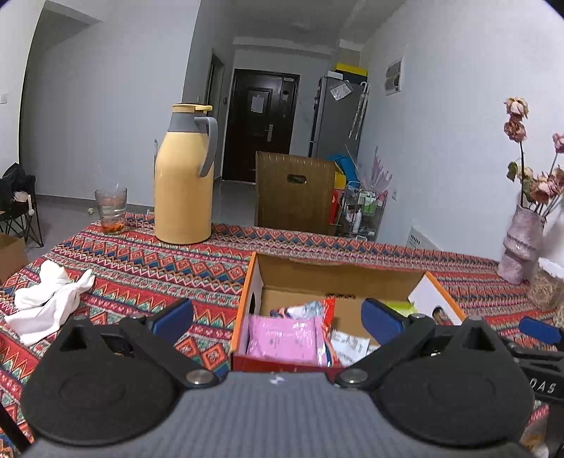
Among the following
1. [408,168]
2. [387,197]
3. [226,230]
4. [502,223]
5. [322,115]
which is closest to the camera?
[226,230]

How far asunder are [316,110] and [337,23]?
139.8cm

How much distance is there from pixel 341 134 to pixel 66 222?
3264 mm

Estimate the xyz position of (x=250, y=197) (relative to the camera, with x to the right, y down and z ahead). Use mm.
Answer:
(-406, -554, 3848)

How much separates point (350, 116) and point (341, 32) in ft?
4.569

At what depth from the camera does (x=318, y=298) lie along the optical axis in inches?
17.58

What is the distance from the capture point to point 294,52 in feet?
12.623

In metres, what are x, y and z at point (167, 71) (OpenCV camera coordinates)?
(-1.131, -1.687, 2.153)

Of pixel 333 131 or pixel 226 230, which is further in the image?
pixel 333 131

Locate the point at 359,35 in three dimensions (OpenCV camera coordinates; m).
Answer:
(1.074, -2.642, 2.614)

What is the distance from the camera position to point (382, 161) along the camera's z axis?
216.8 cm

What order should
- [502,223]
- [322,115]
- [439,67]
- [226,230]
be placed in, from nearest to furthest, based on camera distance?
[226,230] → [502,223] → [439,67] → [322,115]

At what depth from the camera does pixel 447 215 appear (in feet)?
3.919

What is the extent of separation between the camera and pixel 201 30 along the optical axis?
85.70 inches

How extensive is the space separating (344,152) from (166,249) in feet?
9.188

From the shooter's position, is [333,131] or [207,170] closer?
[207,170]

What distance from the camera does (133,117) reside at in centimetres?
231.9

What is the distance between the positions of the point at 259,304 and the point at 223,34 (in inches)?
156.43

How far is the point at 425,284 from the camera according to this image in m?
0.421

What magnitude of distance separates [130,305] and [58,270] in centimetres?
14.0

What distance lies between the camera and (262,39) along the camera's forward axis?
3.582m

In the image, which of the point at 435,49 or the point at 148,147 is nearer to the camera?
the point at 435,49

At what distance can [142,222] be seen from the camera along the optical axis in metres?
0.641
